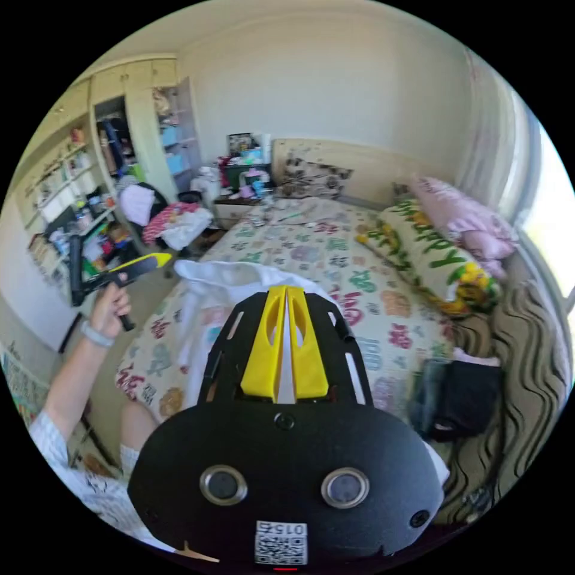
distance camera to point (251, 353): 72 millimeters
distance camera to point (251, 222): 1385 millimeters
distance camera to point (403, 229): 913 millimeters
